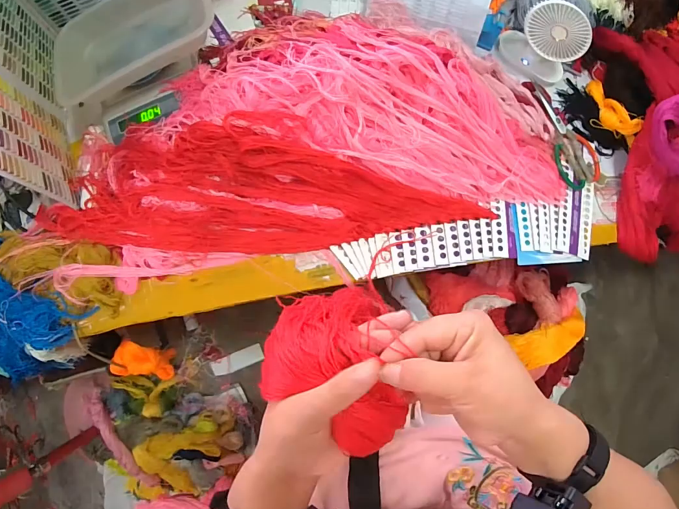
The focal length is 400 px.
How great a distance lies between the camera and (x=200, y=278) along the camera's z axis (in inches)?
23.62

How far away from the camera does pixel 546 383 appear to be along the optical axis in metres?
0.920

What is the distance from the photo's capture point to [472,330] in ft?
0.710

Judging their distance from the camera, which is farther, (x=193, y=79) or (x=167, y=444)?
(x=167, y=444)

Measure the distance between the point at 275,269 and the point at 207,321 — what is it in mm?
641

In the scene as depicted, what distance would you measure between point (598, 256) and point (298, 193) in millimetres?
1277

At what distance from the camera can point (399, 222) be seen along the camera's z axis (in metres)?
0.610

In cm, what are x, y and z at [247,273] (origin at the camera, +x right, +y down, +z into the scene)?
(-14.3, 2.8, 60.9)

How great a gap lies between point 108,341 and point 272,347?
784 millimetres

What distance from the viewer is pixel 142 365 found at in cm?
77.8

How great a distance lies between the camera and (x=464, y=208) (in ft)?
2.015

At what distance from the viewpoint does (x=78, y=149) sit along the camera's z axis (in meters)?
0.606

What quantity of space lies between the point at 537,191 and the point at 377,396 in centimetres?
54.4

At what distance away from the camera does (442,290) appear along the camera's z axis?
108.3cm

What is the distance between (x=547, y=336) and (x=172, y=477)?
113.0 cm

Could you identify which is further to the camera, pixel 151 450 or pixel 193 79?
pixel 151 450

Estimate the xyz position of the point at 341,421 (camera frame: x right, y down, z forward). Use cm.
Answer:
(0.1, 10.1, 22.9)

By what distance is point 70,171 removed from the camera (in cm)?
57.3

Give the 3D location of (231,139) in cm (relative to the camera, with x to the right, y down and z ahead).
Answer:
(-14.4, -15.5, 50.4)

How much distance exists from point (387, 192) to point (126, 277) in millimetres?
430
